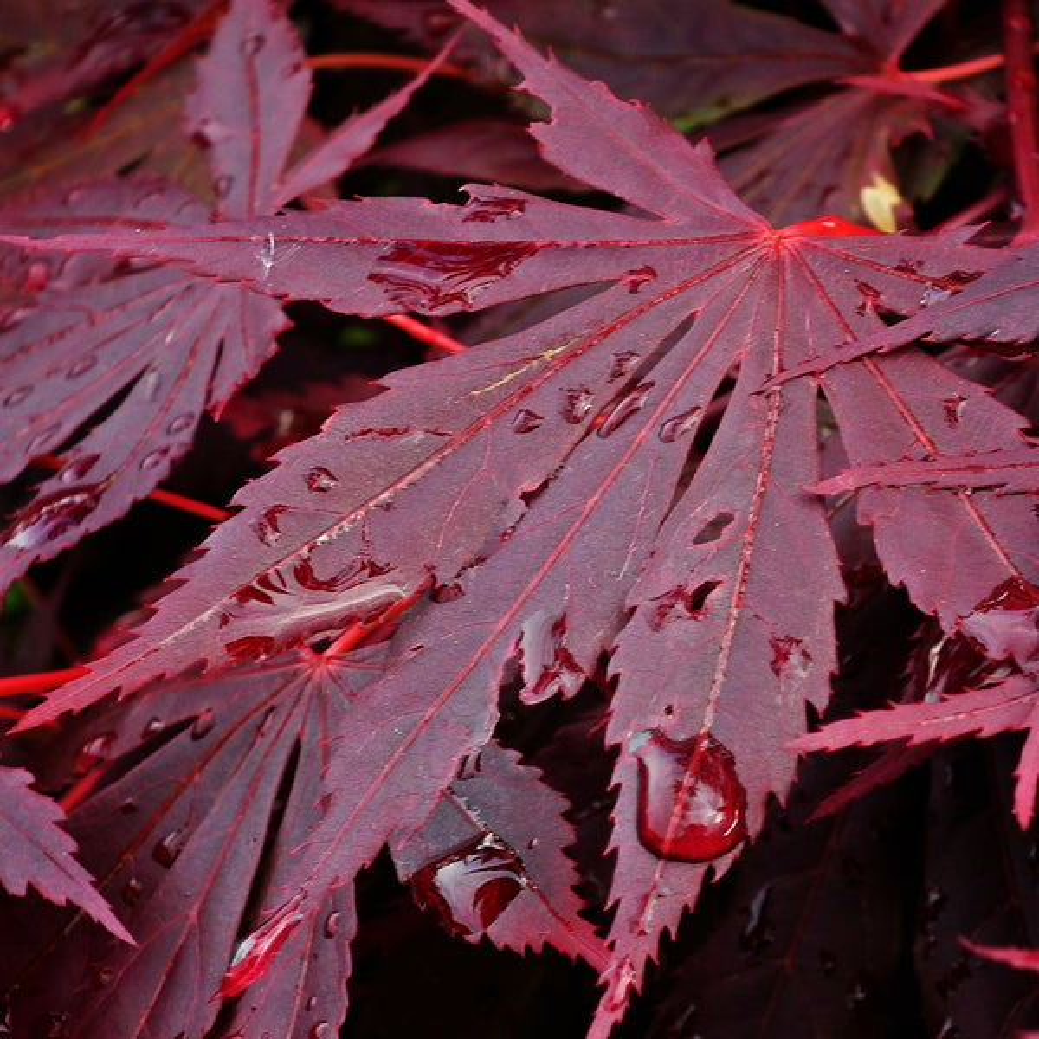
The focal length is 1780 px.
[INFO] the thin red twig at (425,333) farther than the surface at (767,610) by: 3.7 cm
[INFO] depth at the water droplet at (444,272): 14.3 cm
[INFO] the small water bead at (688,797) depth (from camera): 12.6 cm
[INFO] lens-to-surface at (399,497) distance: 13.6 cm
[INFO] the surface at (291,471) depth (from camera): 13.5 cm
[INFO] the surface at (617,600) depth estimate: 13.4 cm
